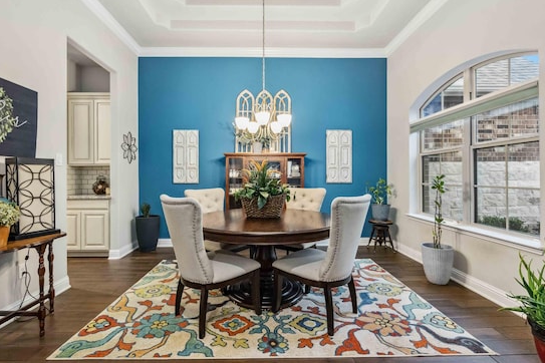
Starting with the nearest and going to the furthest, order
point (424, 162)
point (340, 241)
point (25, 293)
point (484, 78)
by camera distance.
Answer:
point (340, 241) < point (25, 293) < point (484, 78) < point (424, 162)

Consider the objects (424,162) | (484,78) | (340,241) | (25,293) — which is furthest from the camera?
(424,162)

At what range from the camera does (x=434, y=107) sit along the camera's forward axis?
12.9 feet

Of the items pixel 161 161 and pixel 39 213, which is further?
pixel 161 161

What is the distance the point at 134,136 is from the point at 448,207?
4.51 meters

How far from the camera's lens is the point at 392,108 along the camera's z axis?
4.62m

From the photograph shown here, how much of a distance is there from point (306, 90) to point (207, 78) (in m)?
1.61

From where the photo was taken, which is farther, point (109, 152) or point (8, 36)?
point (109, 152)

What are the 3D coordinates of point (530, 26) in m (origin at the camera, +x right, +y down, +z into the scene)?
(2.02, -1.22, 2.36)

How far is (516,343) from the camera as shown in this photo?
204cm

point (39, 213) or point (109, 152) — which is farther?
point (109, 152)

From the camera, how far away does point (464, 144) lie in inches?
130

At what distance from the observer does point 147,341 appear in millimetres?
2019

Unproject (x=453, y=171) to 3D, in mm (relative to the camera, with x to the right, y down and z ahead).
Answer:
(2127, -113, 3535)

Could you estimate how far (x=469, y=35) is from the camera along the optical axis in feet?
9.76

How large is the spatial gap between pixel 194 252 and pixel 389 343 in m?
1.47

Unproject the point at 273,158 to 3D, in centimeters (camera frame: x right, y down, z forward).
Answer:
(1, -34, 443)

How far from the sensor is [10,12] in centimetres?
222

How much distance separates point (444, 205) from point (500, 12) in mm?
2098

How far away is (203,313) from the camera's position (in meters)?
2.06

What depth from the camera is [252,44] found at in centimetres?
453

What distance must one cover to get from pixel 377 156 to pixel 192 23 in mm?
3460

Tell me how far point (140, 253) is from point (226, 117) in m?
2.43
